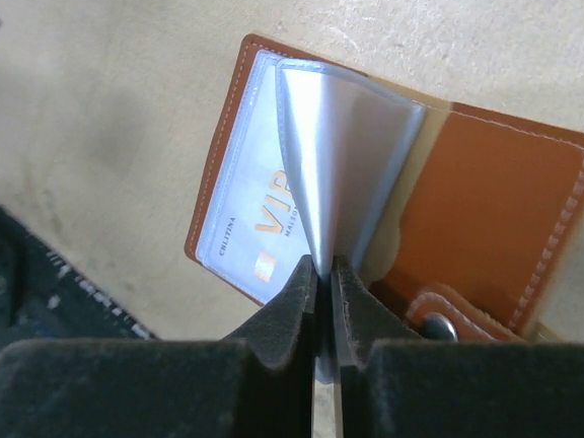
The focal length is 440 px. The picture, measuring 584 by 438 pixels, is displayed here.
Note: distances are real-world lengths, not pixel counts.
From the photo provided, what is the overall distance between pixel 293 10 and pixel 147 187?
0.121 m

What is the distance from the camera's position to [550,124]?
0.130 metres

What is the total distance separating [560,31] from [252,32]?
11.5 cm

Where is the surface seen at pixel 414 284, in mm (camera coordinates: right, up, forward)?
(44, -23, 154)

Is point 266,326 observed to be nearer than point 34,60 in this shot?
Yes

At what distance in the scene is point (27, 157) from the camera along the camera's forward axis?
29.8 cm

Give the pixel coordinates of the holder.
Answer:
(500, 193)

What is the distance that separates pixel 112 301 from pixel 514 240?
0.236 metres

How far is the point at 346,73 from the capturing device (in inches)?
4.76

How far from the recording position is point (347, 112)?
12.3cm

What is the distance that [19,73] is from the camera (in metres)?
0.283

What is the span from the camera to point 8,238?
1.059 feet

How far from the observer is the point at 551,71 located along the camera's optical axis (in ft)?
0.418

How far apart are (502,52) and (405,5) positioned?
0.037 m

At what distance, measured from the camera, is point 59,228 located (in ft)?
0.971

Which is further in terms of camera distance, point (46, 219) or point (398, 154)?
point (46, 219)

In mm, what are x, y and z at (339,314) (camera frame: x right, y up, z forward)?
(10, -20, 93)

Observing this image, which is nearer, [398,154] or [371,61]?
[398,154]
